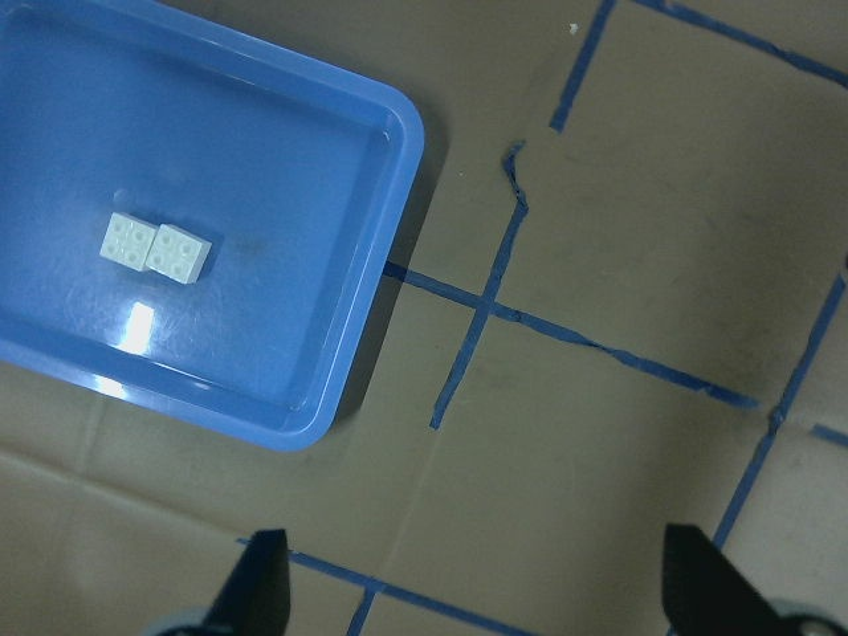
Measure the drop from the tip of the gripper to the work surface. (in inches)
12
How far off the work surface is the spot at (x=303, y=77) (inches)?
1
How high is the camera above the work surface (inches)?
18
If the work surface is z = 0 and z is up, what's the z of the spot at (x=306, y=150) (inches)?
0
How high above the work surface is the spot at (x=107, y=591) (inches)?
0
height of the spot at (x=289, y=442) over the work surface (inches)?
1
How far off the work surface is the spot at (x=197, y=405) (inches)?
1
